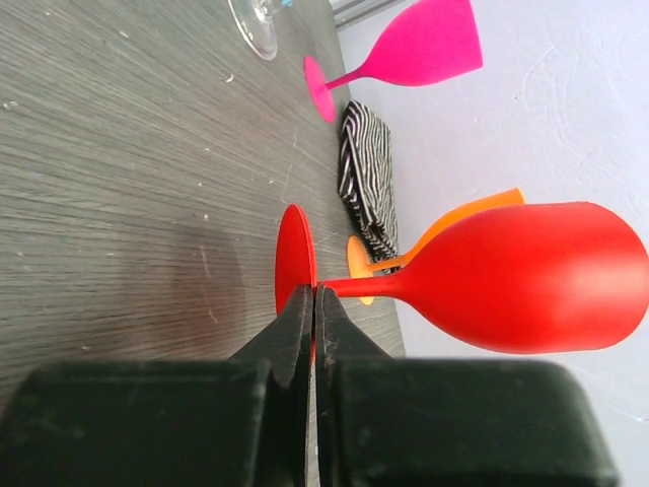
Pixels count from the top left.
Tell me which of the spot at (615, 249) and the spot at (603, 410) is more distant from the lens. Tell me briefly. Looks like the spot at (603, 410).
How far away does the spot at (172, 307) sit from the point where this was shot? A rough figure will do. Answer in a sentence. The camera is 17 cm from the spot at (172, 307).
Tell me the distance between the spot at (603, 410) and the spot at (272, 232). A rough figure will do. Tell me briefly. Roughly 48 cm in a straight line.
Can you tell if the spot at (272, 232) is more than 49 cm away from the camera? no
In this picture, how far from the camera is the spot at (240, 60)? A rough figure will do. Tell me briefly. 28 cm.
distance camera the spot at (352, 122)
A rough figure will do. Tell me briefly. 47 cm, roughly.
